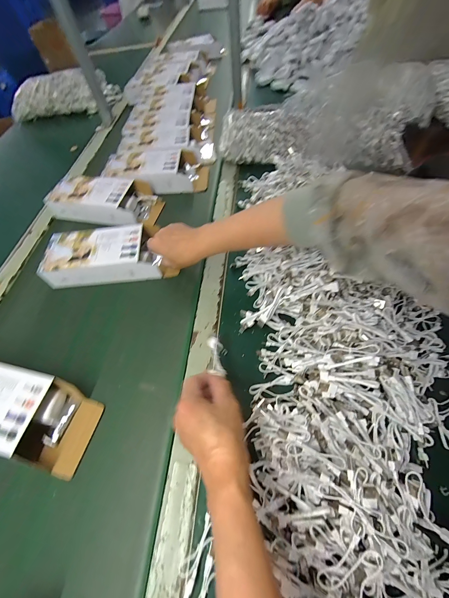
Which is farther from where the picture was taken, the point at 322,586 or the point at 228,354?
the point at 228,354

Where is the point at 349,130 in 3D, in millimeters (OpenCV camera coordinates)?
(280, -376, 554)

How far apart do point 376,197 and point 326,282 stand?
0.15m

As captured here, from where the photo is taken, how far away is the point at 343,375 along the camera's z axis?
31.8 cm

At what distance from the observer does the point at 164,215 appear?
609mm

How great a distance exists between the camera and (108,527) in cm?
33.9

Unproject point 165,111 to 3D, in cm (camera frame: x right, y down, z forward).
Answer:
(-17.8, -57.0, 75.5)

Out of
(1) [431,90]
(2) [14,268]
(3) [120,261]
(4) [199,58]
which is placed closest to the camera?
(3) [120,261]

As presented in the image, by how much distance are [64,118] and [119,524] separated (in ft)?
4.03

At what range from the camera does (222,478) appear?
0.22 metres

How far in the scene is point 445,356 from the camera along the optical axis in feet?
1.22

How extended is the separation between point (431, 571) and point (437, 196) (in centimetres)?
36.2

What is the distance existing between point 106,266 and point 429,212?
0.47m

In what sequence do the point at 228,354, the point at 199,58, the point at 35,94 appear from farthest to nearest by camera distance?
the point at 199,58
the point at 35,94
the point at 228,354

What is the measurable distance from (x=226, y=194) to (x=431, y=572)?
0.67m

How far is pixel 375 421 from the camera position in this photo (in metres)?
0.30

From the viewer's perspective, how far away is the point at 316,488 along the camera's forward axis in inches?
10.81

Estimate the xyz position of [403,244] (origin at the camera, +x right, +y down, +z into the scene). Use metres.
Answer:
(0.162, -0.050, 0.225)

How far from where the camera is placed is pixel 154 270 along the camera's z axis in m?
0.48

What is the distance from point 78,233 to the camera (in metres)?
0.50

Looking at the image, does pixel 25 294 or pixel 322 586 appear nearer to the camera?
pixel 322 586

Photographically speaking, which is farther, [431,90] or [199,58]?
[199,58]

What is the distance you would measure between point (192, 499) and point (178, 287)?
37.4cm
